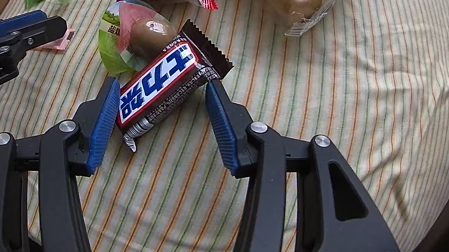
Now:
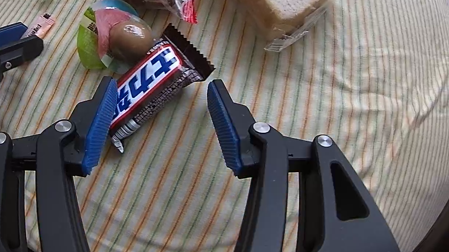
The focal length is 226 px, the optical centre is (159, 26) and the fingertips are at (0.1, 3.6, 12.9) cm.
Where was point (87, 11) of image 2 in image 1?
[105, 15]
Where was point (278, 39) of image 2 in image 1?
[298, 23]
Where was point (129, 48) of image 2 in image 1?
[150, 44]
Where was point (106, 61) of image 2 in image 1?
[125, 57]
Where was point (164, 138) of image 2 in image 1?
[190, 134]
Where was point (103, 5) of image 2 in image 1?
[120, 4]
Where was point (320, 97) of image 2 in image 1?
[345, 80]
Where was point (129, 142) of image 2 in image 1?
[142, 140]
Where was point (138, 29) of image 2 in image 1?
[159, 25]
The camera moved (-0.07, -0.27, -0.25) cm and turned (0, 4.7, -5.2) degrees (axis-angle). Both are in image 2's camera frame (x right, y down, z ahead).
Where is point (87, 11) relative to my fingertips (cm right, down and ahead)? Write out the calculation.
Same point in image 1: (105, 15)
Lens distortion: small
Corrected for the turn = (105, 15) rotated by (0, -4.7, 5.2) degrees = (86, 9)
Shift in y = 9 - 11 = -2 px, too small to triangulate
Depth: about 14.6 cm
Right of the camera: about -4.8 cm
Down from the camera: about -1.0 cm
From the fingertips = (right, down, depth) - fingertips = (-4.8, -1.0, 14.6) - (0.1, 3.6, 12.9) = (-4.9, -4.6, 1.7) cm
Between the fingers? no
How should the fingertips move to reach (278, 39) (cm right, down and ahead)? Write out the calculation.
Same point in image 1: (298, 23)
Lens distortion: too large to triangulate
Depth: about 12.2 cm
Right of the camera: about 7.2 cm
Down from the camera: about 0.8 cm
From the fingertips = (right, down, depth) - fingertips = (7.2, 0.8, 12.2) - (0.1, 3.6, 12.9) = (7.1, -2.8, -0.7) cm
Between the fingers? no
